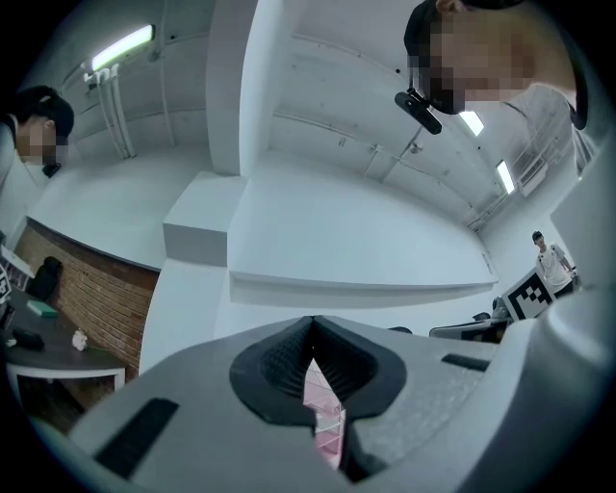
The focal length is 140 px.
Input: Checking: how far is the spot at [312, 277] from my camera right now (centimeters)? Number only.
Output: 89.6
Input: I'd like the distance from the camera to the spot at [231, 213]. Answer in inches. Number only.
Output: 30.5
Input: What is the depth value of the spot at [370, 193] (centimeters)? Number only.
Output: 170.9
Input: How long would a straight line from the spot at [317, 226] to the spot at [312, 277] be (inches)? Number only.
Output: 16.9
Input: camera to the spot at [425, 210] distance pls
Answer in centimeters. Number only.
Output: 204.0
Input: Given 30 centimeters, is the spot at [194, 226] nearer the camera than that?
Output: no
